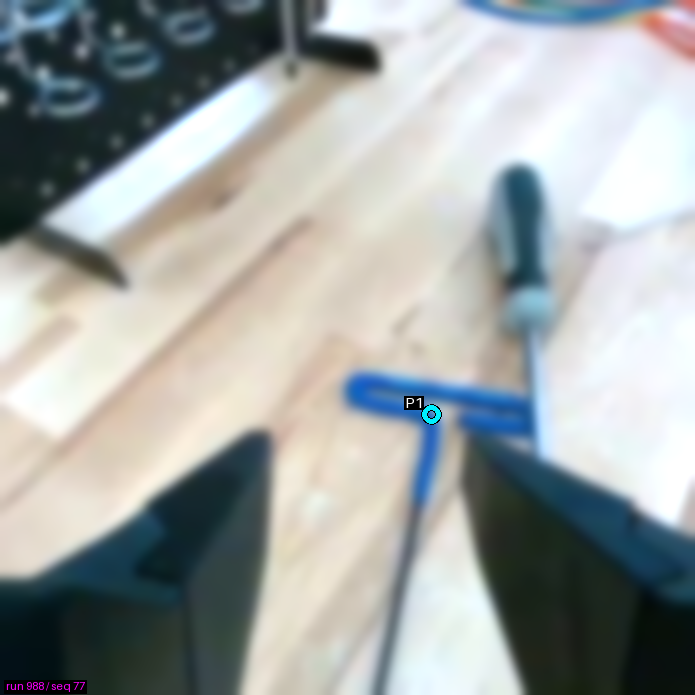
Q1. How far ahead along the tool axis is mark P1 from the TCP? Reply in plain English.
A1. Around 14.6 cm to go.

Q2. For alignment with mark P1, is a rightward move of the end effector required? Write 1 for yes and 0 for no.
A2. 1

